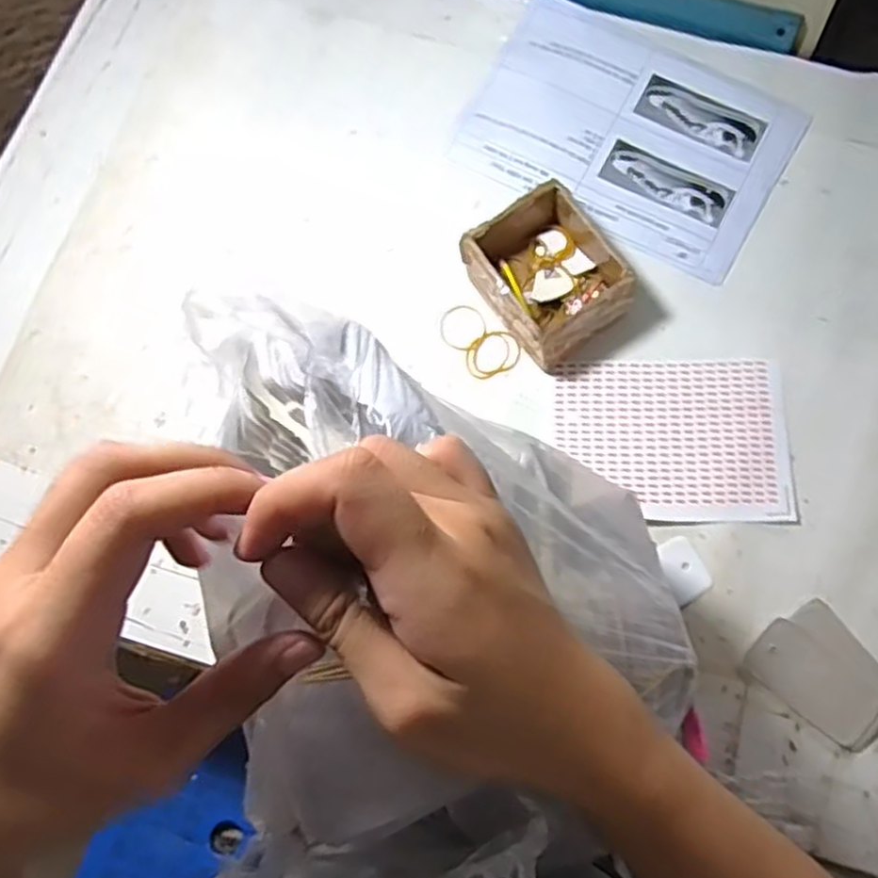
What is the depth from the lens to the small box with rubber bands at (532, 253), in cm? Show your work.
Edge pixels: (498, 214), (598, 334)
Real span across the view ≈ 13.4 cm
Span in the image = √((598 − 498)² + (334 − 214)²) = 156 px
Focal length ≈ 750 px
Distance from the camera = focal length × real span ÷ span in the image = 750 × 13.4 ÷ 156 = 64.4 cm
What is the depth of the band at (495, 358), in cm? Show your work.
Edge pixels: (469, 373), (515, 342)
Real span across the view ≈ 4.9 cm
Span in the image = √((515 − 469)² + (373 − 342)²) = 55 px
Distance from the camera = focal length × real span ÷ span in the image = 750 × 4.9 ÷ 55 = 66.8 cm
